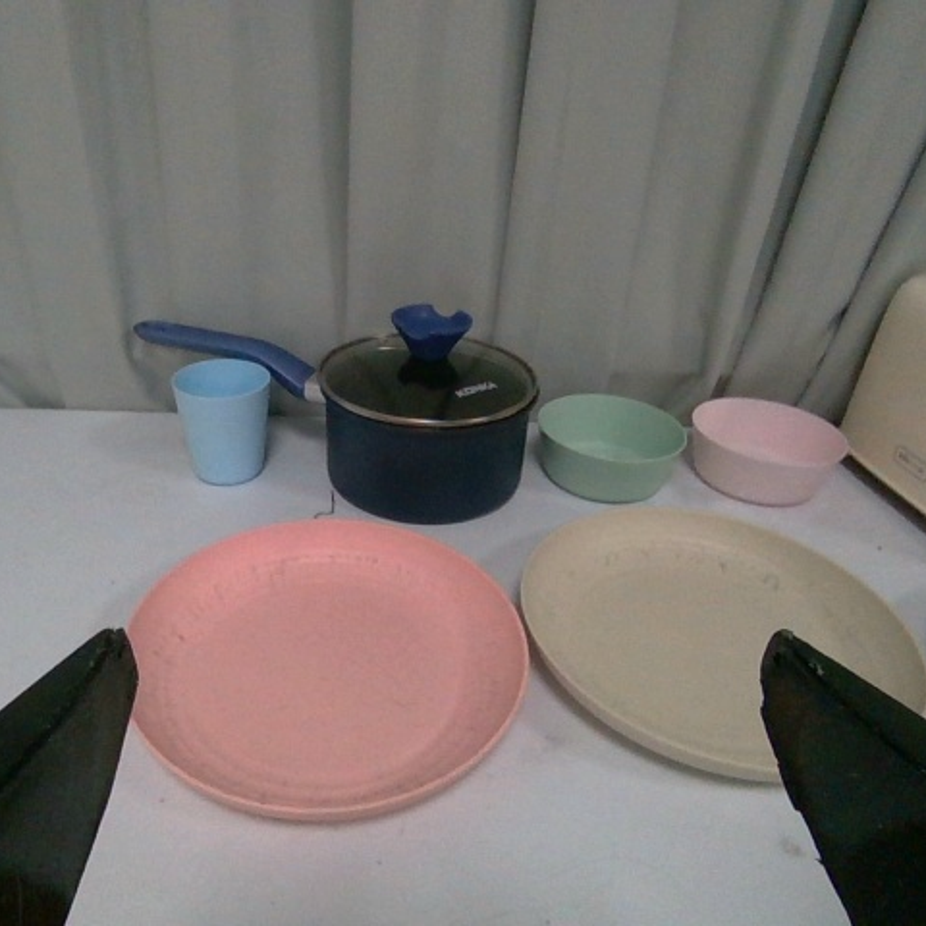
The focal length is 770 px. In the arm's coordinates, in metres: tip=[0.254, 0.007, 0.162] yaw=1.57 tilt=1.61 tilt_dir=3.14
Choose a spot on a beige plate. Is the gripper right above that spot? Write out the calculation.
Beige plate: at (720, 633)
Going straight down, the gripper lands: below the image
Gap right in the image ≈ 0.224 m
Gap up in the image ≈ 0.293 m
Image right, in the arm's axes = (cos(yaw), sin(yaw)) = (cos(1.57), sin(1.57)) = (0.001, 1.000)
Image up, in the arm's axes = (-sin(yaw), cos(yaw)) = (-1.000, 0.001)
Move = gap right × image right + gap up × image up = 0.224 × (0.001, 1.000) + 0.293 × (-1.000, 0.001) = (-0.293, 0.224) m
Goal = tip + move = (0.254, 0.007) + (-0.293, 0.224) = (-0.039, 0.231) m
Length of the move = √((-0.293)² + 0.224²) = 0.369 m
Lined up (within 0.02 m)? 0.369 ≥ 0.02, so no
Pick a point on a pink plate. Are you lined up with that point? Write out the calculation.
Pink plate: at (328, 662)
Going straight down, the gripper lands: below the image
Gap right in the image ≈ -0.018 m
Gap up in the image ≈ 0.271 m
Image right, in the arm's axes = (cos(yaw), sin(yaw)) = (cos(1.57), sin(1.57)) = (0.001, 1.000)
Image up, in the arm's axes = (-sin(yaw), cos(yaw)) = (-1.000, 0.001)
Move = gap right × image right + gap up × image up = -0.018 × (0.001, 1.000) + 0.271 × (-1.000, 0.001) = (-0.271, -0.018) m
Goal = tip + move = (0.254, 0.007) + (-0.271, -0.018) = (-0.017, -0.011) m
Length of the move = √((-0.271)² + (-0.018)²) = 0.272 m
Lined up (within 0.02 m)? 0.272 ≥ 0.02, so no
